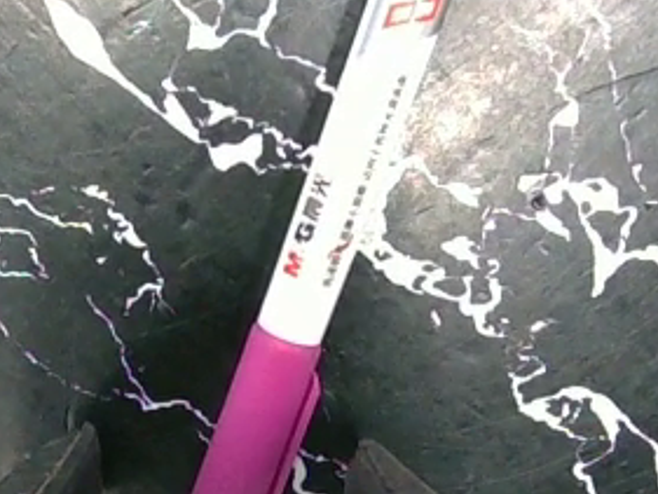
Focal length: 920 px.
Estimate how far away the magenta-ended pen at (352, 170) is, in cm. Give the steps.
Actual size ≈ 1.1 cm
Edges: (312, 157), (385, 182)
Size in pixels = √((385 - 312)² + (182 - 157)²) = 77 px
Depth = focal length × actual size / size in pixels = 920 × 1.1 / 77 = 13.1 cm
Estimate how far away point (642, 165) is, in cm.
13.6
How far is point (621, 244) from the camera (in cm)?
14.0
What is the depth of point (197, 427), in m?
0.15
